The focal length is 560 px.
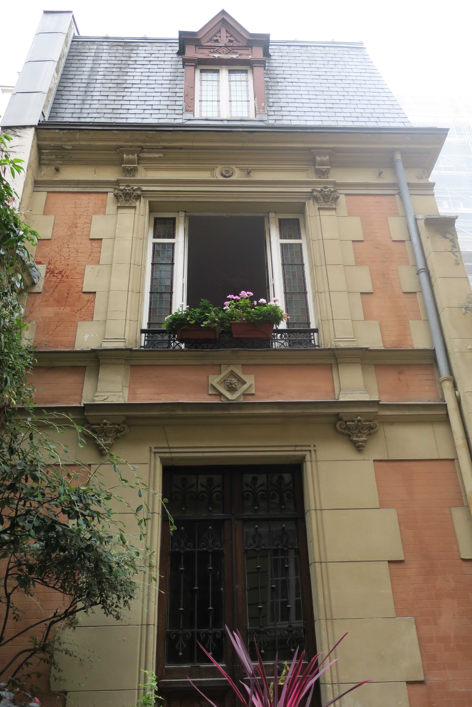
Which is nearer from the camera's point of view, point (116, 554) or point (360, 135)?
point (116, 554)

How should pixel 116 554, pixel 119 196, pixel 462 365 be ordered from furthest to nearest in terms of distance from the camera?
pixel 119 196 → pixel 462 365 → pixel 116 554

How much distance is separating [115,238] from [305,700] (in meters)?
6.34

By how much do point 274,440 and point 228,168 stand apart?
458 centimetres

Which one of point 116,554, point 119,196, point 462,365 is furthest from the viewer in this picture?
point 119,196

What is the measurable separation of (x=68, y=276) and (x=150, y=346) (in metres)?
1.62

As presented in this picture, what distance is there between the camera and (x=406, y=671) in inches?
224

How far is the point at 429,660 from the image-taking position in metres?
5.75

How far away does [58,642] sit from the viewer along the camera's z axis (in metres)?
5.64

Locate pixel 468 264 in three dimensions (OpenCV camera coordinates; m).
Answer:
(11.16, -4.28, 26.78)

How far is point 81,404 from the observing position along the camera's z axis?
6.91 meters

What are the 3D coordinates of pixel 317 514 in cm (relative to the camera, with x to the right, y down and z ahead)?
(94, 186, 641)

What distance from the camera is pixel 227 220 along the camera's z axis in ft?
31.4

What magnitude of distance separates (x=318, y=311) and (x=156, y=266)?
2.55m

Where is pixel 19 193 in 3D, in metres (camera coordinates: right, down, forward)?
(-3.14, -2.33, 8.09)

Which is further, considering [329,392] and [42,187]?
[42,187]

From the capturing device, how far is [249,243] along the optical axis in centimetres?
1143

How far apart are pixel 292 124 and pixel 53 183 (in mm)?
4015

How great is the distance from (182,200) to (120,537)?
18.2 feet

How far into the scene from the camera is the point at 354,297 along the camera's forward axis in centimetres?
788

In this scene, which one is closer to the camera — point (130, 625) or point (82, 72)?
point (130, 625)

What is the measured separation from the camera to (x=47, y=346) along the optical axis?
24.2 ft

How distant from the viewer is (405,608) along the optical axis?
19.6 feet
